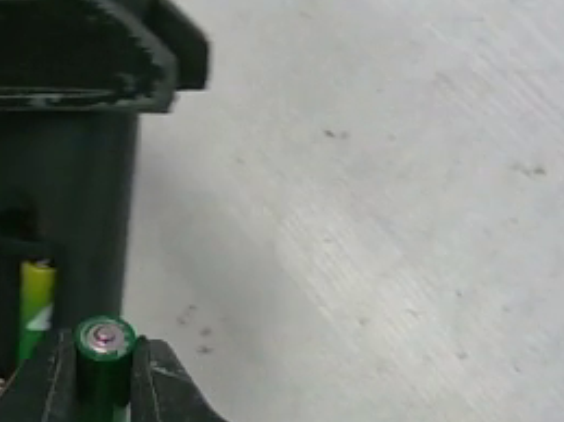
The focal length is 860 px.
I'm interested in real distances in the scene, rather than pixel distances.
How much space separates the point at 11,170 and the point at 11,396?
106mm

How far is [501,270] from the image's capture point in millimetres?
359

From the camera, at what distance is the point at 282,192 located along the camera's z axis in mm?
376

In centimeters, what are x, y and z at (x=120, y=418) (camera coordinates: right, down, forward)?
(-2.8, 3.6, 14.6)

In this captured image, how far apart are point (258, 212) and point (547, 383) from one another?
5.16 inches

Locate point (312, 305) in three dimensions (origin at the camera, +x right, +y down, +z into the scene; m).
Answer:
(0.012, 0.039, 0.359)

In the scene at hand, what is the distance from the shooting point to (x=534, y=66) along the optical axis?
385 millimetres

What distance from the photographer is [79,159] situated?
201mm

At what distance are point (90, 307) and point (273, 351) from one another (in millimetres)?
157

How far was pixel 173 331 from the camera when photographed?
360 mm

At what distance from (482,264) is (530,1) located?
118 millimetres

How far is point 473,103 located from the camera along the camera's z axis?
0.38 m

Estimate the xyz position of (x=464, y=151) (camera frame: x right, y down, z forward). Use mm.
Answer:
(73, -24, 376)

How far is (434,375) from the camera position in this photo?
348 millimetres

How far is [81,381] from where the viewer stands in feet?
0.45

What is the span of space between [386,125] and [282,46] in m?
0.06

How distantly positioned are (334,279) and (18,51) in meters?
0.20

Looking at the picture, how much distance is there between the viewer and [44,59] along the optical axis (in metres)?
0.18
